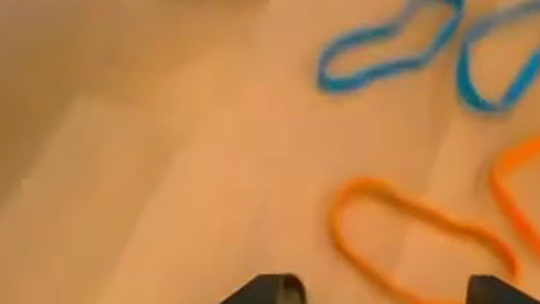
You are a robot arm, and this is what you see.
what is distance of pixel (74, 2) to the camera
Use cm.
28.6 centimetres.

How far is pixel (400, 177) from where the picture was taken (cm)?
24.9 centimetres.

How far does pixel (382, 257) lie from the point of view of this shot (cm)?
23.4 centimetres.

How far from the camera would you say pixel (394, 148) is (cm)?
25.6 centimetres.

